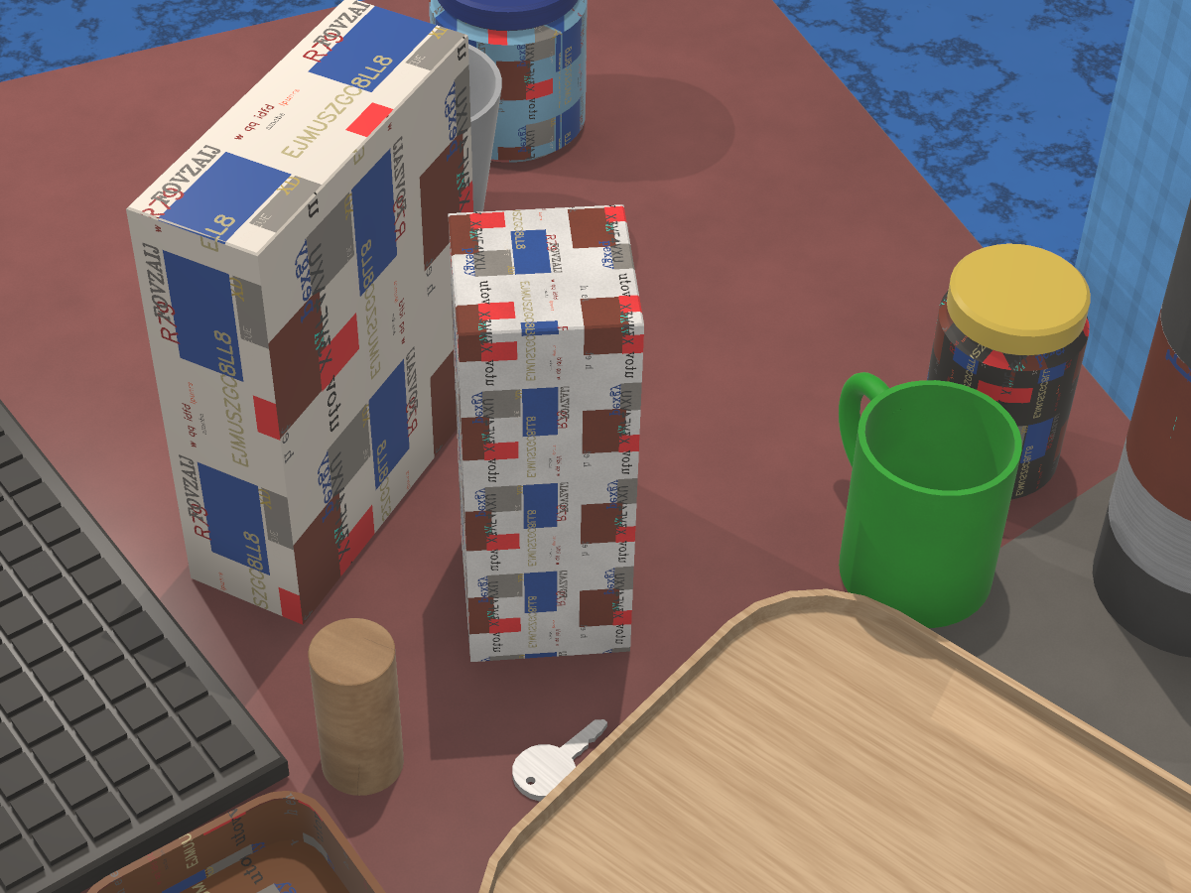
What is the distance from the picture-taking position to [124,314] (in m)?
1.102

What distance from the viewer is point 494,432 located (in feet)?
2.784

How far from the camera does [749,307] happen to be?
1114 mm

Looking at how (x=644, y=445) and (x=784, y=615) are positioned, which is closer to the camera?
(x=784, y=615)

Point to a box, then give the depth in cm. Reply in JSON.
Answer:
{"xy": [547, 428], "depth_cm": 85.0}

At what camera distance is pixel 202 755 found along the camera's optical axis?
894 mm

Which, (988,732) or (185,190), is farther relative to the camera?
(988,732)

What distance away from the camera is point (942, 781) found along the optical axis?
90.4 cm

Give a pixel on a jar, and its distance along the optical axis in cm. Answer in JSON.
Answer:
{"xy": [1016, 344], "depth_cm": 94.7}

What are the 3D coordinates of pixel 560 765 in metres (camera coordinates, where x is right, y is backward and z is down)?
(-0.015, -0.906, 0.132)

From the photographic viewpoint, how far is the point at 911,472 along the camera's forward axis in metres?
0.990

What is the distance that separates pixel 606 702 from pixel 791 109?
0.436 meters

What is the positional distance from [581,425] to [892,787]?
8.00 inches

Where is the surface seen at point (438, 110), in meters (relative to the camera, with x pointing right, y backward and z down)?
(-0.065, -0.908, -0.140)

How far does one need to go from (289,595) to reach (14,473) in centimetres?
15.1

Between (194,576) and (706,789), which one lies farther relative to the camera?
(194,576)

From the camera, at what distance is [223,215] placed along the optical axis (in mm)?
824

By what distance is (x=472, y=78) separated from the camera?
1.119 meters

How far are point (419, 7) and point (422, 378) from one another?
385 millimetres
